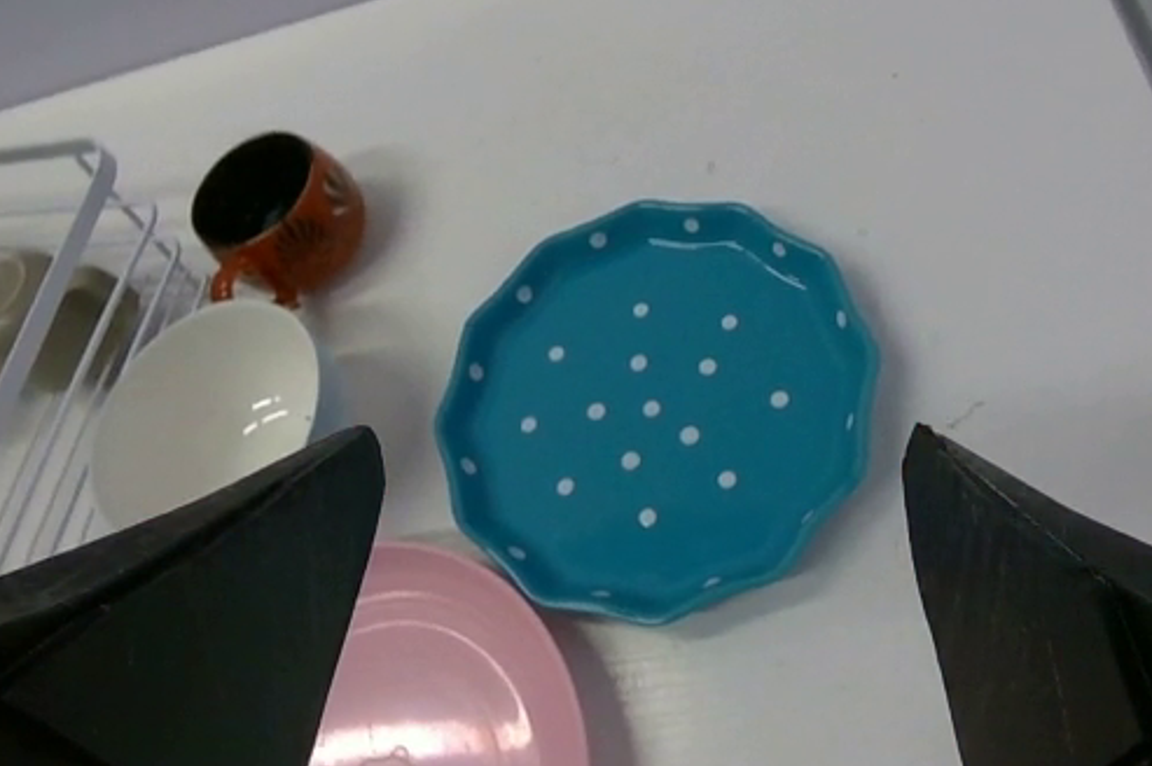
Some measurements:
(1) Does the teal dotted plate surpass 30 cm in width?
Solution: no
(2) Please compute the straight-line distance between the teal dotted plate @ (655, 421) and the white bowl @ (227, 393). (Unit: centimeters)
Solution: around 21.2 cm
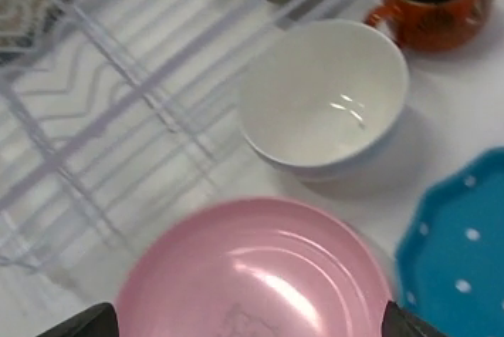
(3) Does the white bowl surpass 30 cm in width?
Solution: no
